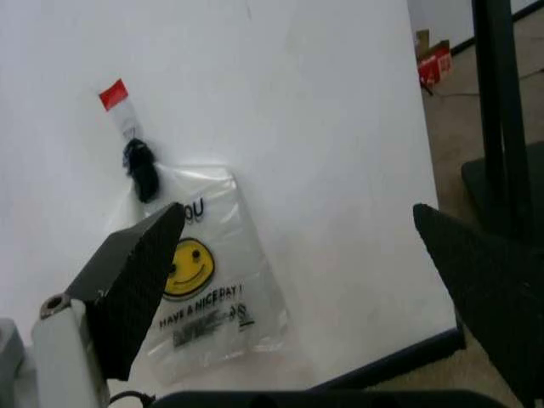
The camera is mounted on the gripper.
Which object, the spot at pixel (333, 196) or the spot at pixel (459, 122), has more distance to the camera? The spot at pixel (459, 122) is further.
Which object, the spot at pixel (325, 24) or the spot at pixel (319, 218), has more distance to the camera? The spot at pixel (319, 218) is further.
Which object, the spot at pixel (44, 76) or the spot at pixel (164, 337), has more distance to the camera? The spot at pixel (164, 337) is further.
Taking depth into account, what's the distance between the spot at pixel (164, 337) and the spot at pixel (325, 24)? 0.574 m or so.
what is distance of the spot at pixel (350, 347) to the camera Roughly 0.656 m.
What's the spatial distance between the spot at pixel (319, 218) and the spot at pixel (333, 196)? Approximately 0.045 m.
